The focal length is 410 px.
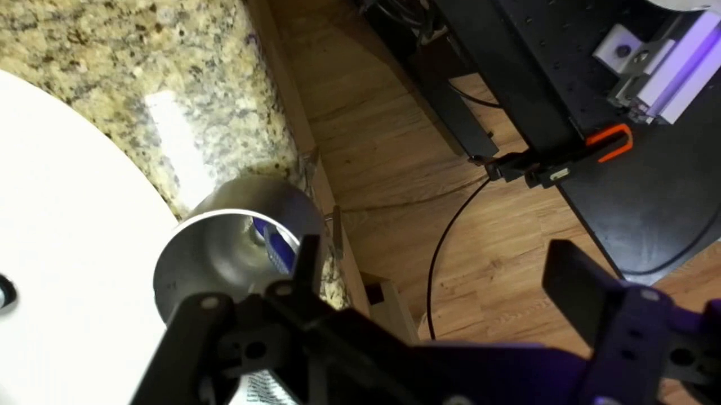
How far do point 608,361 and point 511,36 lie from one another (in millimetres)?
381

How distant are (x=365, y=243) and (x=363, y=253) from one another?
0.035 m

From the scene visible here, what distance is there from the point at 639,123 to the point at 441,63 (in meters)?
0.692

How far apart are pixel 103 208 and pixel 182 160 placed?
74mm

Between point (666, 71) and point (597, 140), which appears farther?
point (597, 140)

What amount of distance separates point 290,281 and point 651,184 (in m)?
0.463

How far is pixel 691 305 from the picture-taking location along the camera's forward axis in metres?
1.380

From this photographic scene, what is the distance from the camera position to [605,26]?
1.271 feet

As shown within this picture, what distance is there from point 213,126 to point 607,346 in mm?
274

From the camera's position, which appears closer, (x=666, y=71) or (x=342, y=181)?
(x=666, y=71)

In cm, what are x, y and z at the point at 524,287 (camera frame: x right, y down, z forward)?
(52.9, 26.7, 133.1)

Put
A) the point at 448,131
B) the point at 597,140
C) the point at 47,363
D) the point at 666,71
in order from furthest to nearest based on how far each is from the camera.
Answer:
the point at 448,131
the point at 47,363
the point at 597,140
the point at 666,71

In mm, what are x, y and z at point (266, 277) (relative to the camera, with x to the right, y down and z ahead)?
(-64, 50, 282)

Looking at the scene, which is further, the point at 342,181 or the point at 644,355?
the point at 342,181

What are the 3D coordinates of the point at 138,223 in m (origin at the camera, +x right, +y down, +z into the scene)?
(-0.168, 0.014, 0.315)

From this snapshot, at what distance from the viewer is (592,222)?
0.446 metres

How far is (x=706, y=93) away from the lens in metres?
0.413

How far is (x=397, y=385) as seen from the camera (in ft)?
0.240

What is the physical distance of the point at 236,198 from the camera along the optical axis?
0.703ft

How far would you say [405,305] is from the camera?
3.983 ft

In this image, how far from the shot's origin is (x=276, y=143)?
0.298 meters

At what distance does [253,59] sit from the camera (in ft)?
0.939

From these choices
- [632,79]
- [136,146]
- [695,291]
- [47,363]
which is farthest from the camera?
[695,291]
